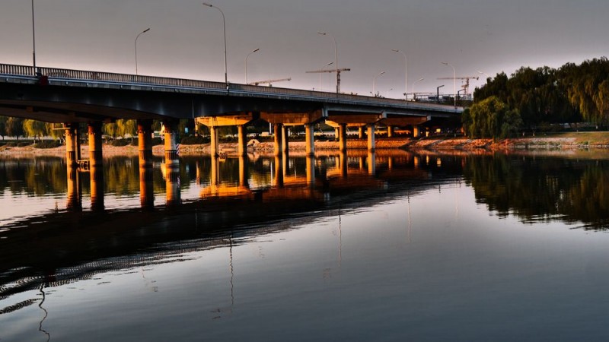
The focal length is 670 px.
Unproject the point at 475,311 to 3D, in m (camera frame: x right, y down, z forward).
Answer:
(4.16, 3.42, 16.36)

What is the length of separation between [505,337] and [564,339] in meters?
1.21

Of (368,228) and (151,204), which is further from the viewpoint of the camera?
(151,204)

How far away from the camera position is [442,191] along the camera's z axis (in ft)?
160

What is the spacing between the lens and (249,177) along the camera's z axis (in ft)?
233

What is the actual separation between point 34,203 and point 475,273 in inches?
1417

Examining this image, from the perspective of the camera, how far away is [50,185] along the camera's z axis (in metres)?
65.1

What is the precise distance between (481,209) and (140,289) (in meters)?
22.9

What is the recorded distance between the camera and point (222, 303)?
1767 centimetres

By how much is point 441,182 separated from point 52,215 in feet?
106

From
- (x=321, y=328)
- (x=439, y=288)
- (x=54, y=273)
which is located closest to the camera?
(x=321, y=328)

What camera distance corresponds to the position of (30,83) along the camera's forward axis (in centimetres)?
6475

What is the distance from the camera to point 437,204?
4012 cm

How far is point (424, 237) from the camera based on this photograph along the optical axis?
1088 inches

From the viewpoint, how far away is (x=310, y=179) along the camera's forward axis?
214 ft

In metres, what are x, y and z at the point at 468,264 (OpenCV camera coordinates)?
(5.34, 3.04, 21.91)

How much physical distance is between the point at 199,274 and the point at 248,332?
6.38 meters

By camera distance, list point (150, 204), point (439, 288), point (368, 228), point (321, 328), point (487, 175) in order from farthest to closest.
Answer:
point (487, 175), point (150, 204), point (368, 228), point (439, 288), point (321, 328)

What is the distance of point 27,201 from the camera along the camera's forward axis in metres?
49.0

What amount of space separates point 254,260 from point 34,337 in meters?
9.28

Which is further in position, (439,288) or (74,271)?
(74,271)

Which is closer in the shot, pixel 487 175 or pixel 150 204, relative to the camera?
pixel 150 204

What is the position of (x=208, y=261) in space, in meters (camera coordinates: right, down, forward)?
(-3.35, 3.16, 23.38)
